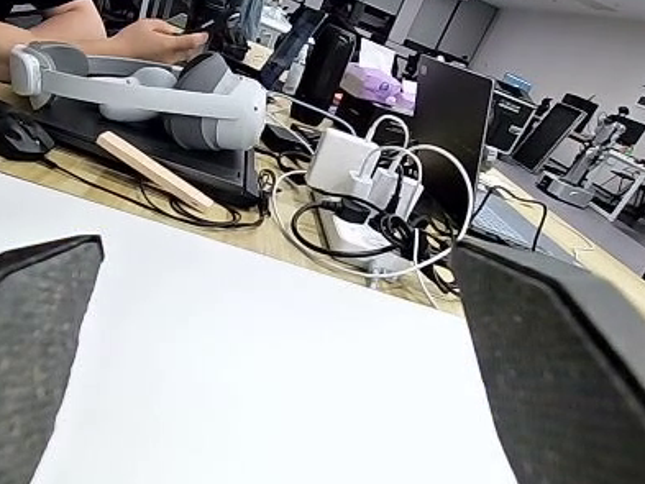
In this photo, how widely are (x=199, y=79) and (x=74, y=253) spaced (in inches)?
19.65

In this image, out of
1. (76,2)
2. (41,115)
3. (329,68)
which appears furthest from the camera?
(329,68)

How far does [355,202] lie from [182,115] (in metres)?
0.222

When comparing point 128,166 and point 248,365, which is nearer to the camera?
point 248,365

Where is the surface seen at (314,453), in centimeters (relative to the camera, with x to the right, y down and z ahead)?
(-0.5, 12.1, 28.5)

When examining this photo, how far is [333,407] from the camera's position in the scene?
32.5 cm

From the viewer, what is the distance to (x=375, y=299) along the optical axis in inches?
19.11

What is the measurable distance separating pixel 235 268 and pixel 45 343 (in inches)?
13.94

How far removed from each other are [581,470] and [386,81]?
3.963 feet

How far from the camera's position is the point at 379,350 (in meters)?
0.409

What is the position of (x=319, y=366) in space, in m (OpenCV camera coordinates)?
(-0.003, 0.090, 0.358)

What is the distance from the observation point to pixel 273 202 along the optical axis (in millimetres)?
604

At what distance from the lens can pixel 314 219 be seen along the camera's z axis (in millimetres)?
615

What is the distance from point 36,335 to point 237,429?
0.223 metres

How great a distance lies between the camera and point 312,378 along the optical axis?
0.343 meters

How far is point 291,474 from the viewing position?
0.871 ft

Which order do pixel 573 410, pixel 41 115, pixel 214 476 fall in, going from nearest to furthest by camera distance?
pixel 573 410, pixel 214 476, pixel 41 115

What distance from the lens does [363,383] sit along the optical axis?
0.362m

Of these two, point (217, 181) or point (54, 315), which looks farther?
point (217, 181)

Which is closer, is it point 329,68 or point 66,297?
point 66,297

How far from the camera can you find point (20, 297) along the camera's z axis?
0.068 meters

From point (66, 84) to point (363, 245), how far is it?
0.353m

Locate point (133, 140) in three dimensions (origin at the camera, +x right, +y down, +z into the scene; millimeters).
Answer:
(-207, -112, 527)
